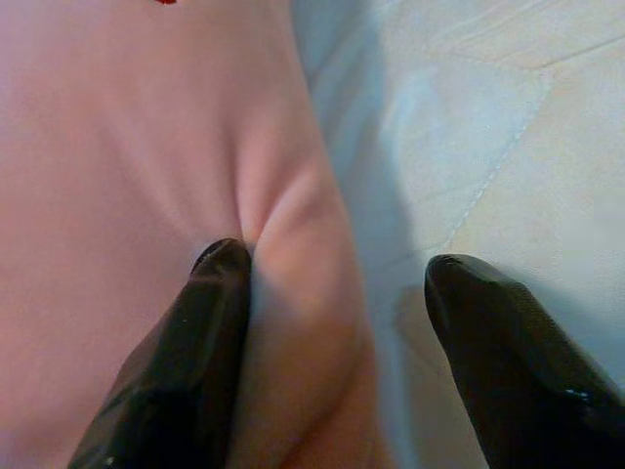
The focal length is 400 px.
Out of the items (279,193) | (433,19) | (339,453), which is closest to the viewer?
(339,453)

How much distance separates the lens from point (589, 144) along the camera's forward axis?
10.7 cm

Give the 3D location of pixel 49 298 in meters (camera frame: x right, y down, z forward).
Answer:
(-0.062, 0.015, 0.095)

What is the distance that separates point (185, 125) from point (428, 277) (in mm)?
74

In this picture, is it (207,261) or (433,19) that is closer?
(207,261)

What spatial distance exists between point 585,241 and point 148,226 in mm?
111

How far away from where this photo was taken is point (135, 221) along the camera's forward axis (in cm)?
10.2

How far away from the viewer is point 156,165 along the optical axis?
0.340ft

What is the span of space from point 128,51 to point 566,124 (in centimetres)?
12.2

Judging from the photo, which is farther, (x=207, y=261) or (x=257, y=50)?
(x=257, y=50)

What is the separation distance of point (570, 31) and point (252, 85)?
0.10 meters

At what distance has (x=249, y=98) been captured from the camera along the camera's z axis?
107 millimetres

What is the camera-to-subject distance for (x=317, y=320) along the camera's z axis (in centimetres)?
8.2

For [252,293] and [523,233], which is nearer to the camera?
[252,293]

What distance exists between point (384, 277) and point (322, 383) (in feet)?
0.16

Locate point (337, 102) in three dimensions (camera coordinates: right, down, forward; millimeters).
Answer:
(11, -53, 159)

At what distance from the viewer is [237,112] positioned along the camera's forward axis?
0.344 ft

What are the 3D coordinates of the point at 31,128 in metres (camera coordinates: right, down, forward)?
(-0.073, -0.028, 0.105)

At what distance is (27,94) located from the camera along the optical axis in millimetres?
106

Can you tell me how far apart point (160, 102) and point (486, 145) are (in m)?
0.10

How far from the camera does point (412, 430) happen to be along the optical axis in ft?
0.30

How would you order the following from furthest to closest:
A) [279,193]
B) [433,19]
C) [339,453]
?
[433,19] → [279,193] → [339,453]

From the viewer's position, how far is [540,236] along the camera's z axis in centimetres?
10.5
